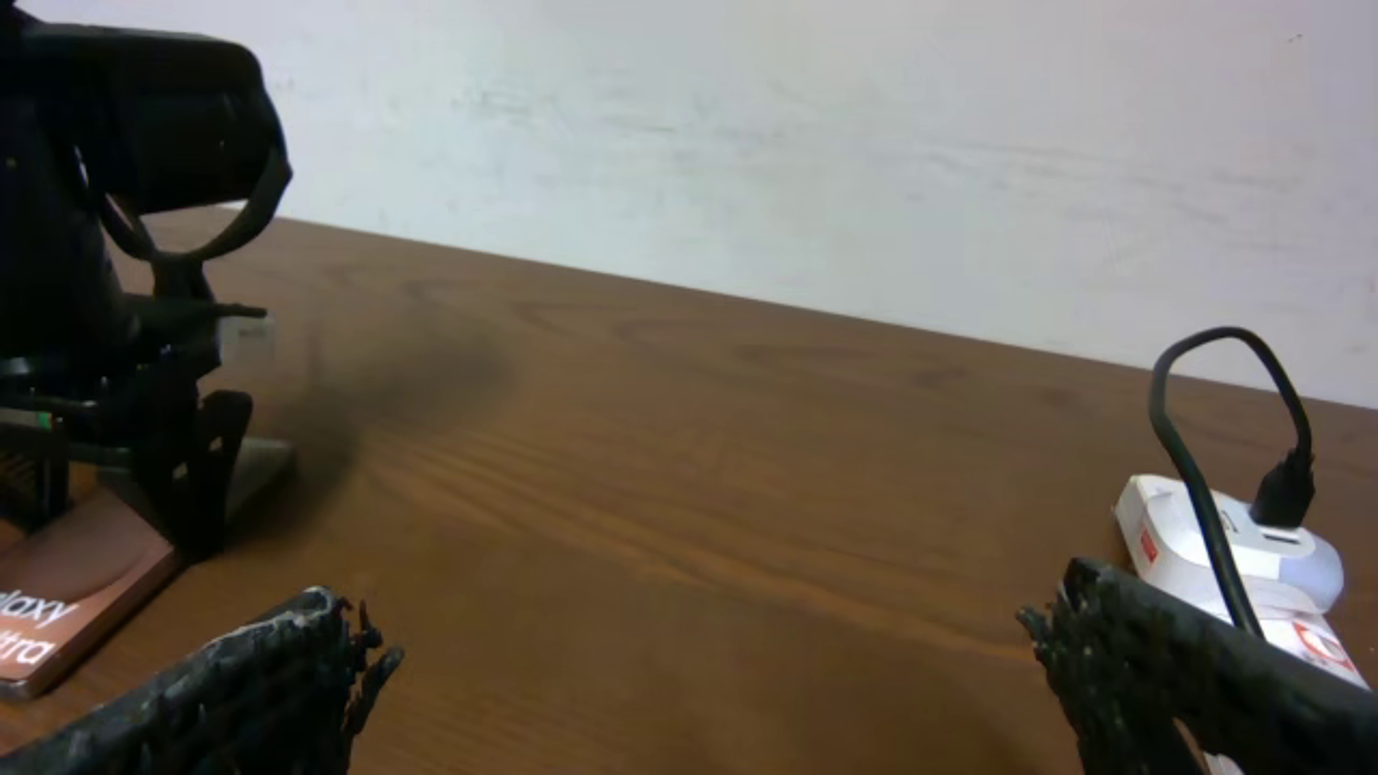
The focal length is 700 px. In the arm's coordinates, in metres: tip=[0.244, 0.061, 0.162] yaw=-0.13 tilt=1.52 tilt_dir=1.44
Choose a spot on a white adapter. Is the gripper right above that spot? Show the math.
White adapter: at (1288, 567)
Going straight down, the gripper lands: below the image
Error right in the image ≈ 0.246 m
Error up in the image ≈ 0.143 m
Image right, in the arm's axes = (cos(yaw), sin(yaw)) = (cos(-0.13), sin(-0.13)) = (0.992, -0.130)
Image up, in the arm's axes = (-sin(yaw), cos(yaw)) = (0.130, 0.992)
Move = error right × image right + error up × image up = 0.246 × (0.992, -0.130) + 0.143 × (0.130, 0.992) = (0.263, 0.110) m
New position = tip + move = (0.244, 0.061) + (0.263, 0.110) = (0.507, 0.171) m
Length of the move = √(0.263² + 0.110²) = 0.285 m
Lined up (within 0.02 m)? 0.285 ≥ 0.02, so no
